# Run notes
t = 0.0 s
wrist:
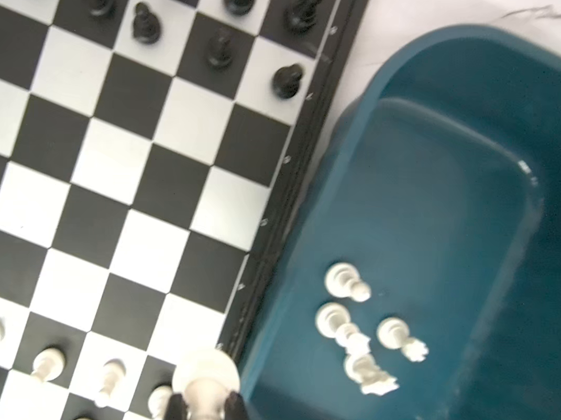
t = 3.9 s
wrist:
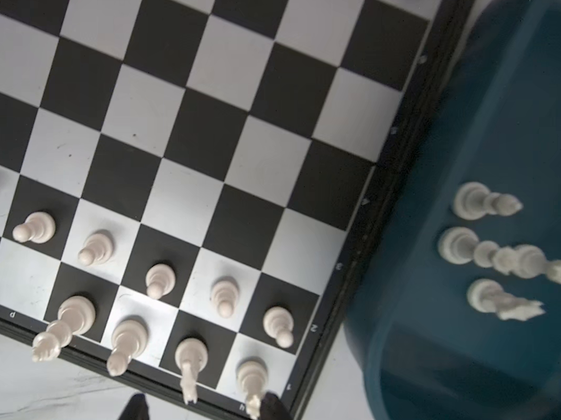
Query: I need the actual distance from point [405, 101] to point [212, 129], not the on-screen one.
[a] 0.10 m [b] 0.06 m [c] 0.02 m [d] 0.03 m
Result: [a] 0.10 m
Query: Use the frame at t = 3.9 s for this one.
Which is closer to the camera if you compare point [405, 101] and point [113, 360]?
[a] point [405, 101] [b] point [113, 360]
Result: [b] point [113, 360]
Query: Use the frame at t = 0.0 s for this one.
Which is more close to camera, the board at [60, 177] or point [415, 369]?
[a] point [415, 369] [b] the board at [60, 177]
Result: [b] the board at [60, 177]
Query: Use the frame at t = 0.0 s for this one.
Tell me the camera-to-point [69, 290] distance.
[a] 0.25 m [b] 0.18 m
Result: [b] 0.18 m
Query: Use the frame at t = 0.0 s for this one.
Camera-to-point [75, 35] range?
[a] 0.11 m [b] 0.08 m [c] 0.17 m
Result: [c] 0.17 m
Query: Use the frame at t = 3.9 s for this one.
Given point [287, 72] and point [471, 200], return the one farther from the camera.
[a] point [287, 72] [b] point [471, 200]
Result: [b] point [471, 200]
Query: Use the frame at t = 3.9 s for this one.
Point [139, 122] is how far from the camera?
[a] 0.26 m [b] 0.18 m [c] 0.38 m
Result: [b] 0.18 m
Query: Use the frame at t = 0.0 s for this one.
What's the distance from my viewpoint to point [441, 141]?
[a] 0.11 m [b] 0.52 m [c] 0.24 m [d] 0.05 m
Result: [c] 0.24 m
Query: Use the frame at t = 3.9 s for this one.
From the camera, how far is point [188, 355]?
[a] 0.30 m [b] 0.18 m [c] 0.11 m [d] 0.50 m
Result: [b] 0.18 m
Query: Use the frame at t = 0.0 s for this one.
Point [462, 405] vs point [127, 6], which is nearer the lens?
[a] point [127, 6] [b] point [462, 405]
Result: [a] point [127, 6]
